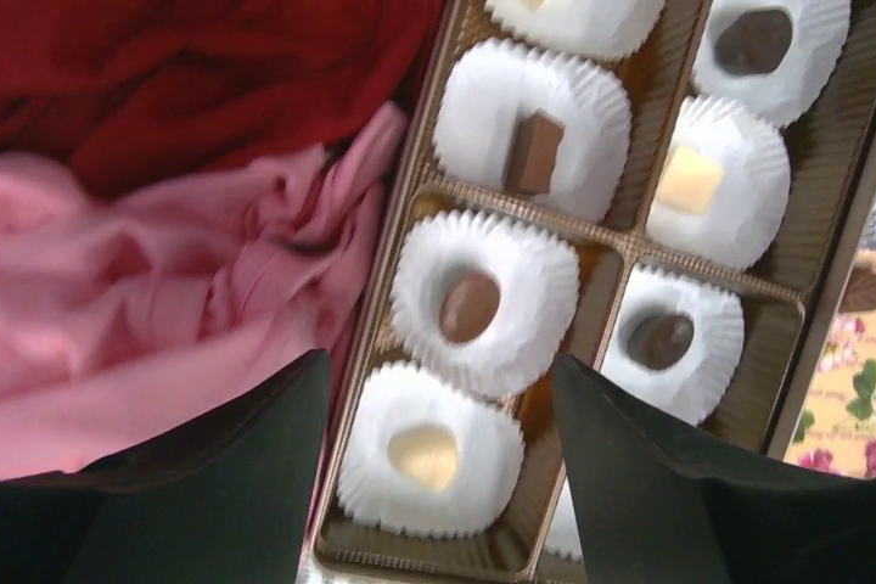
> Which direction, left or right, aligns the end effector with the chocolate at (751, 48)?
That's right.
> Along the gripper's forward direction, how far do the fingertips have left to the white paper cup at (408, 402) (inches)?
The white paper cup at (408, 402) is 1.7 inches ahead.
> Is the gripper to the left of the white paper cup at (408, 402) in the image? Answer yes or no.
No.
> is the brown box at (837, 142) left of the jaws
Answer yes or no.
No.
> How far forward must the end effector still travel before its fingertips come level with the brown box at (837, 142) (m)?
0.130 meters forward.
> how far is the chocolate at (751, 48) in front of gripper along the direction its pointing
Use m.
About 0.171 meters.
